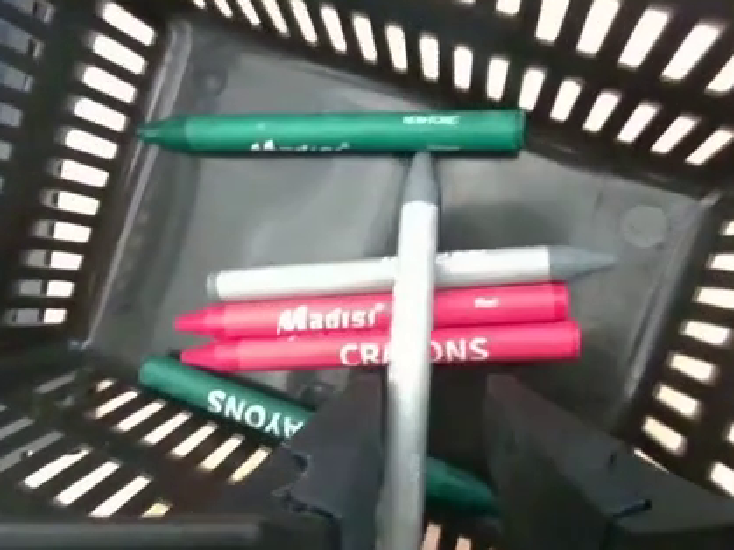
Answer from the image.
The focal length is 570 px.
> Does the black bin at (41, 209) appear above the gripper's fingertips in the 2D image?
yes
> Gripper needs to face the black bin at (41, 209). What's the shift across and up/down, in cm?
9.0 left and 2.9 up
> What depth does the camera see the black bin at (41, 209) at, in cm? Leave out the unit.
13.1
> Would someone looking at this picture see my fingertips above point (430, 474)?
yes
